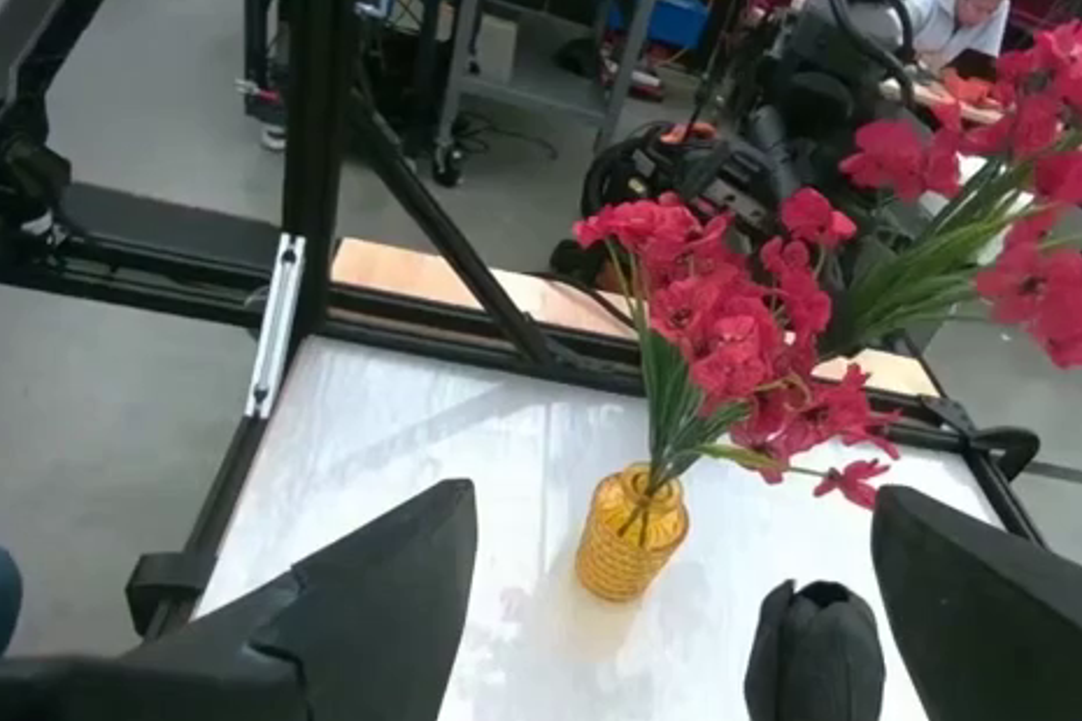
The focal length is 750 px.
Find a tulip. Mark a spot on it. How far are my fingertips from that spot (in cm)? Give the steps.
Where the fingertips would meet: pixel (681, 506), depth ≈ 10.9 cm
Tulip: pixel (815, 675), depth ≈ 17.8 cm
Ahead = object depth - fingertip depth = 17.8 - 10.9 = 6.9 cm
Right of the fingertips ≈ 3.9 cm
Down from the fingertips ≈ 5.2 cm
Distance = √(ahead² + right² + down²) = √(6.9² + 3.9² + 5.2²) = 9.5 cm
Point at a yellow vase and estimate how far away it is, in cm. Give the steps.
Location: (634, 526)
Opposite edges: (588, 513), (672, 555)
Apparent span = √((672 - 588)² + (555 - 513)²) = 94 px
Real span ≈ 6.7 cm
Distance from the camera = focal length × real span / apparent span = 750 × 6.7 / 94 = 53.5 cm
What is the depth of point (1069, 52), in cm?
30.9
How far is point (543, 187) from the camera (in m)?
3.005
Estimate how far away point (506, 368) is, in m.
0.732
